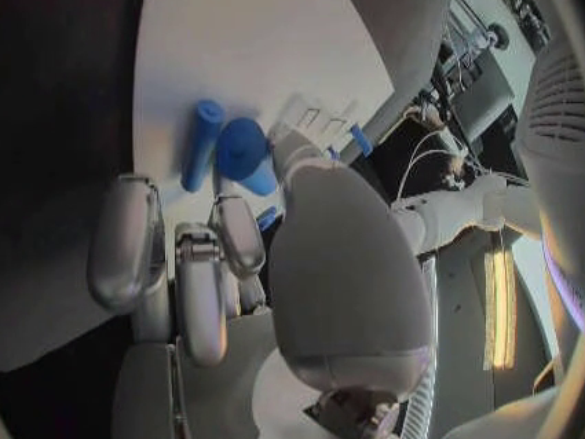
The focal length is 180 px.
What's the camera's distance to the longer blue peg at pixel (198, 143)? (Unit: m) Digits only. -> 0.086
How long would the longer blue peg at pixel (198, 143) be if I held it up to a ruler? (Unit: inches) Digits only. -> 1.9
